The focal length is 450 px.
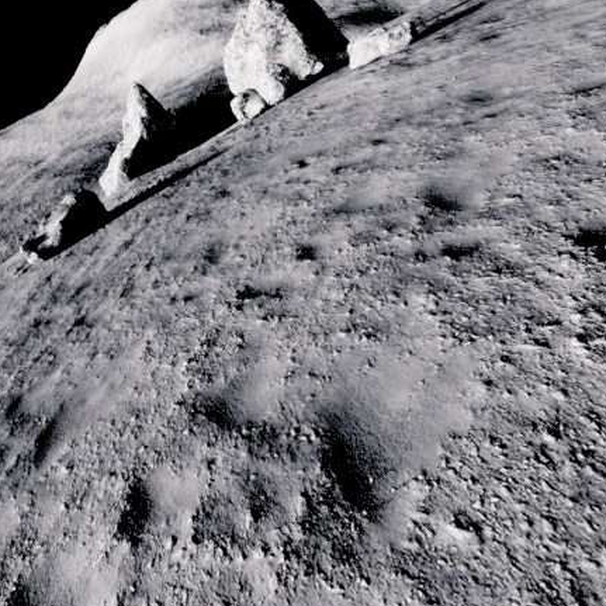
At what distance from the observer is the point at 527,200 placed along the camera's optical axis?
5.19 metres

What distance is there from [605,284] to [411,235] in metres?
2.43

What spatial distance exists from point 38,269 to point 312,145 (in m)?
9.95

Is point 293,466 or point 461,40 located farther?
point 461,40

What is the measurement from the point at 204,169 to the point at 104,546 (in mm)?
14845

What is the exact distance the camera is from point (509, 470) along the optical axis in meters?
2.69

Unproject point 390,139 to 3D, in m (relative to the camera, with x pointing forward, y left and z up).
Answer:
(9.27, -1.72, 3.14)

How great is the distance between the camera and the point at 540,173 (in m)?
5.56

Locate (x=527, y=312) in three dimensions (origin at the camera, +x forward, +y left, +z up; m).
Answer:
(3.76, -1.89, -0.10)

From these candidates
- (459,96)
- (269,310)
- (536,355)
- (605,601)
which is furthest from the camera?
(459,96)

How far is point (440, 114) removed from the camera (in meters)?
9.19

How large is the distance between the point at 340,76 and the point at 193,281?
1873 cm

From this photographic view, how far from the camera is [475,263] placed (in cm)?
464

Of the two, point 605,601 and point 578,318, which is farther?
point 578,318

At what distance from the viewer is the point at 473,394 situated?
329 centimetres

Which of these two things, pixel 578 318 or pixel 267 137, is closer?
pixel 578 318

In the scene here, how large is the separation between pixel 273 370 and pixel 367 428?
1430 mm

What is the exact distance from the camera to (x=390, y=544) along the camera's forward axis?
2.60m

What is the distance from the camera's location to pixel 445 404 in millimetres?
3320

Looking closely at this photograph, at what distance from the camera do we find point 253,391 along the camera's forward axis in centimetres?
442

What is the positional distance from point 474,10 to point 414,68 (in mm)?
9801

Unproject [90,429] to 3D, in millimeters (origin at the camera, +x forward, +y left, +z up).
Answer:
(5139, 2471, -1492)

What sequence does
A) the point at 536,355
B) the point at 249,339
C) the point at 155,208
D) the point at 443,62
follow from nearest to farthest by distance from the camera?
the point at 536,355 < the point at 249,339 < the point at 443,62 < the point at 155,208
